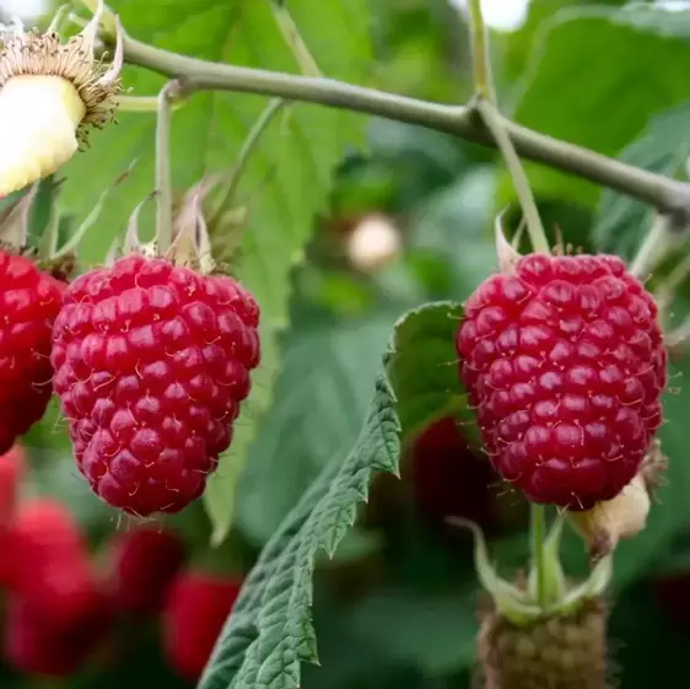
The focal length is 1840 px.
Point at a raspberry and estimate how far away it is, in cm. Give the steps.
Pixel: (151, 377)
Edges: (139, 515), (163, 259)
Size in the image = sqrt((163 - 139)**2 + (515 - 259)**2) = 257 px
Actual size ~ 2.3 cm
Distance = focal length * actual size / size in the image = 1840 * 2.3 / 257 = 16.5 cm
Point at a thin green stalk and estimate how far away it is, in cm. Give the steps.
Pixel: (163, 170)
Edges: (162, 254), (167, 84)
Size in the image = sqrt((167 - 162)**2 + (254 - 84)**2) = 170 px
Actual size ~ 1.6 cm
Distance = focal length * actual size / size in the image = 1840 * 1.6 / 170 = 17.3 cm
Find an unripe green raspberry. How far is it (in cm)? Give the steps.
Pixel: (545, 651)
Edges: (479, 657), (605, 645)
Size in the image = sqrt((605 - 479)**2 + (657 - 645)**2) = 127 px
Actual size ~ 1.3 cm
Distance = focal length * actual size / size in the image = 1840 * 1.3 / 127 = 18.8 cm
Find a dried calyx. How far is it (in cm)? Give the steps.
Pixel: (192, 229)
Edges: (106, 262), (246, 210)
Size in the image = sqrt((246 - 106)**2 + (262 - 210)**2) = 149 px
Actual size ~ 1.4 cm
Distance = focal length * actual size / size in the image = 1840 * 1.4 / 149 = 17.3 cm
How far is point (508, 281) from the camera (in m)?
0.170
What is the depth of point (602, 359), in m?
0.166
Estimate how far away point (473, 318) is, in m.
0.171
